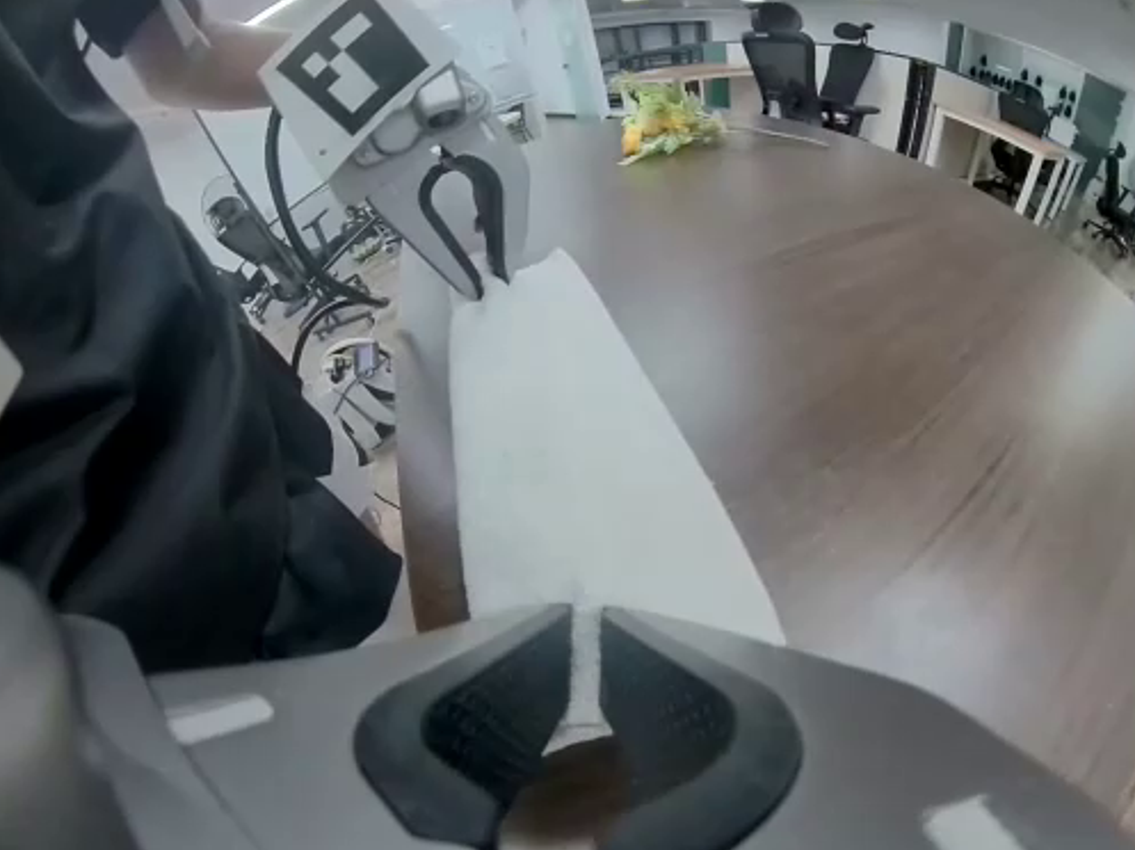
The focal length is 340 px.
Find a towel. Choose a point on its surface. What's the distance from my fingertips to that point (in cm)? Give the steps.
Where the fingertips would meet: pixel (572, 600), depth ≈ 10.7 cm
Towel: pixel (560, 432), depth ≈ 15.8 cm
Ahead = object depth − fingertip depth = 15.8 − 10.7 = 5.1 cm
Right of the fingertips ≈ -0.8 cm
Down from the fingertips ≈ -5.5 cm
Distance = √(ahead² + right² + down²) = √(5.1² + (-0.8)² + (-5.5)²) = 7.5 cm
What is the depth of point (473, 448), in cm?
16.6
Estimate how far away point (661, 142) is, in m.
0.40
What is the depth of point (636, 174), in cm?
37.2
